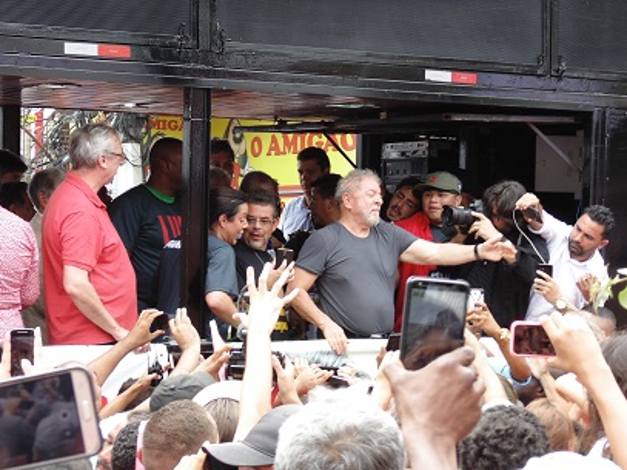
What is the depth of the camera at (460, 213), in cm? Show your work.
Endpoints: (442, 217), (483, 210)
Physical span ≈ 20.3 cm
Apparent span = √((483 - 442)² + (217 - 210)²) = 42 px
Focal length ≈ 1800 px
Depth = focal length · physical span / apparent span = 1800 · 20.3 / 42 = 870.0 cm
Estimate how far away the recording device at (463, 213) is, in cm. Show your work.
Endpoints: (442, 219), (482, 212)
Physical span ≈ 19.7 cm
Apparent span = √((482 - 442)² + (219 - 212)²) = 41 px
Depth = focal length · physical span / apparent span = 1800 · 19.7 / 41 = 864.9 cm
